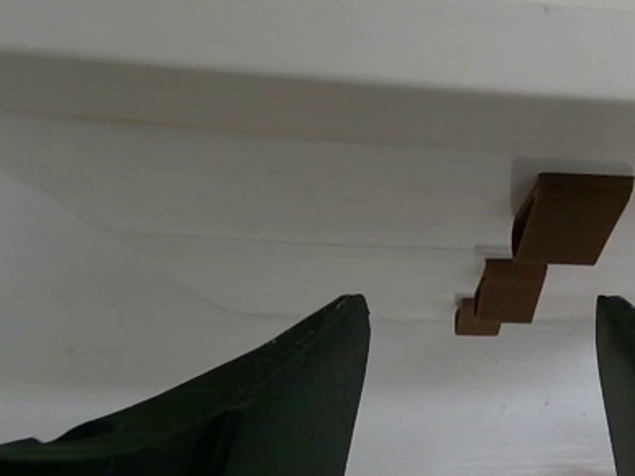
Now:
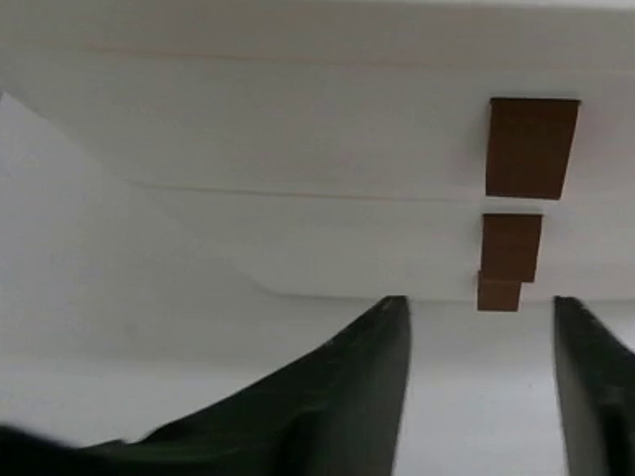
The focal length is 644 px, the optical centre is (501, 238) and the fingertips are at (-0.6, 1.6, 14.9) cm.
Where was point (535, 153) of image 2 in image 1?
[578, 224]
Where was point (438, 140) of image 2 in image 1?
[466, 202]
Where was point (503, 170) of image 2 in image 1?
[539, 239]
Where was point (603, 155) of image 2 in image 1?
out of view
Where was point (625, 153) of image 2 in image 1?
out of view
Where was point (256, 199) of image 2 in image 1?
[239, 243]
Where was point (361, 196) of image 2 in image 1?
[361, 243]
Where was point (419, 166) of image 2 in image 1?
[435, 222]
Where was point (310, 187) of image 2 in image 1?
[305, 236]
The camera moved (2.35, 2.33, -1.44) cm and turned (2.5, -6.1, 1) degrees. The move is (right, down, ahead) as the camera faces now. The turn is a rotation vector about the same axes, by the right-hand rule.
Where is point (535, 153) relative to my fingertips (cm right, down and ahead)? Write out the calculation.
In image 1: (578, 224)
Lens distortion: small
Without the rotation = (578, 224) rotated by (-2.5, 6.1, -1) degrees = (649, 250)
Parallax in x = 649 - 535 = 114 px
Pixels from centre = 649 - 501 = 148 px
Depth = (focal length × move right - pixels from centre × move ahead) / parallax = (644 × 2.35 - 148 × (-1.44)) / 114 = (1513.4 - (-213.12)) / 114 = 1726.52 / 114 = 15.1 cm
Right of the camera = (x - centre x) × depth / focal length = (535 - 501) × 15.1 / 644 = 0.8 cm
Down from the camera = (y - centre y) × depth / focal length = (153 - 238) × 15.1 / 644 = -2.0 cm
Offset = (right, down, depth) - fingertips = (0.8, -2.0, 15.1) - (-0.6, 1.6, 14.9) = (1.4, -3.6, 0.2) cm
Would closing now pinch that exact spot? no
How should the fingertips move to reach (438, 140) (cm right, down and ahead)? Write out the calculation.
In image 1: (466, 202)
Lens distortion: small
Without the rotation = (466, 202) rotated by (-2.5, 6.1, -1) degrees = (534, 230)
Parallax in x = 534 - 438 = 96 px
Pixels from centre = 534 - 501 = 33 px
Depth = (focal length × move right - pixels from centre × move ahead) / parallax = (644 × 2.35 - 33 × (-1.44)) / 96 = (1513.4 - (-47.52)) / 96 = 1560.92 / 96 = 16.3 cm
Right of the camera = (x - centre x) × depth / focal length = (438 - 501) × 16.3 / 644 = -1.6 cm
Down from the camera = (y - centre y) × depth / focal length = (140 - 238) × 16.3 / 644 = -2.5 cm
Offset = (right, down, depth) - fingertips = (-1.6, -2.5, 16.3) - (-0.6, 1.6, 14.9) = (-1.0, -4.1, 1.4) cm
Would closing now pinch that exact spot? no
